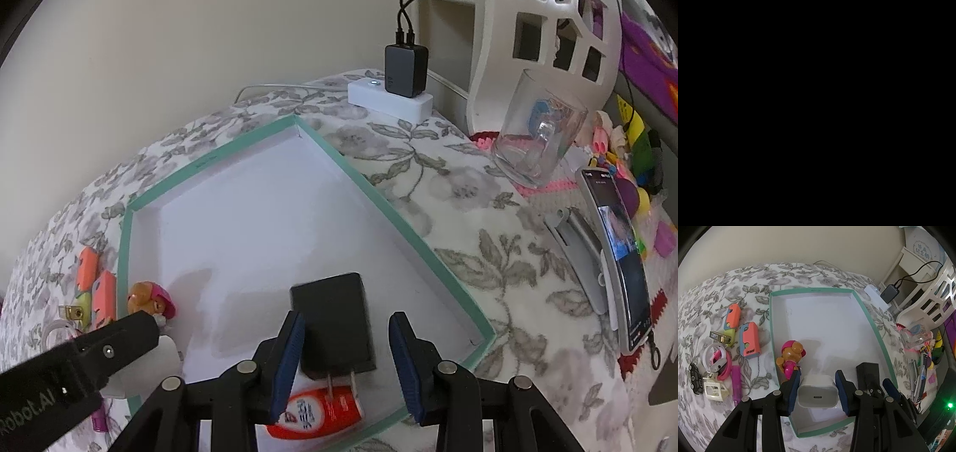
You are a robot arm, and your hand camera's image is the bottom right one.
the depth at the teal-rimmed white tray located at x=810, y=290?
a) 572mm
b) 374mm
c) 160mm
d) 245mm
d)
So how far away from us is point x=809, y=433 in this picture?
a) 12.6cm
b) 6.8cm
a)
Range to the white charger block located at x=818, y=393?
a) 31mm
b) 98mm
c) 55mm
b)
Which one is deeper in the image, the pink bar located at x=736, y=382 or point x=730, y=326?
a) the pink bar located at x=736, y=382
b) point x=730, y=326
b)
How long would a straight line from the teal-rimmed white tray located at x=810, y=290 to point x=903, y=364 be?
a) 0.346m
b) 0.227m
a)
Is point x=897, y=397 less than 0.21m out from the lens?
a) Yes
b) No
a)
